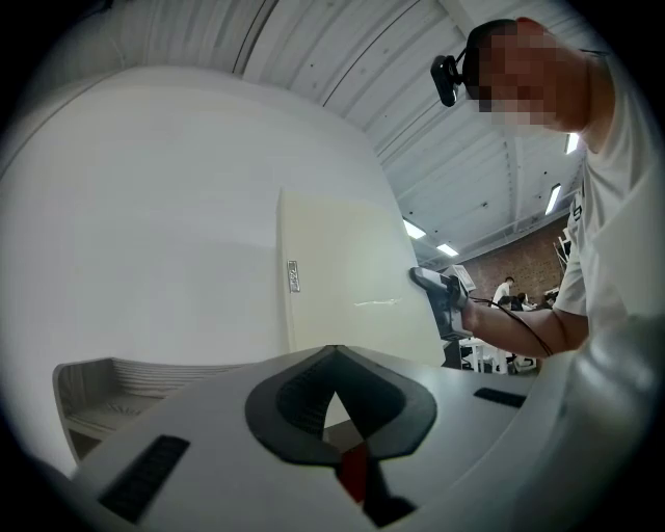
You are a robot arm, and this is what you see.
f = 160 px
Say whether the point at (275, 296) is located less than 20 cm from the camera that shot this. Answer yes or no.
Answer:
No
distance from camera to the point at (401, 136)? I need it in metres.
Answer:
Approximately 1.219 m
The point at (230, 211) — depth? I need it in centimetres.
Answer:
Approximately 30.5 cm
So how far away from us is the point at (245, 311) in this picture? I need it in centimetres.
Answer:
Approximately 26.0 cm
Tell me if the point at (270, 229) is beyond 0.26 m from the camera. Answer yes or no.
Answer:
Yes
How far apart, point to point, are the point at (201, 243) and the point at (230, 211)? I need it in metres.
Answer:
Approximately 0.099 m
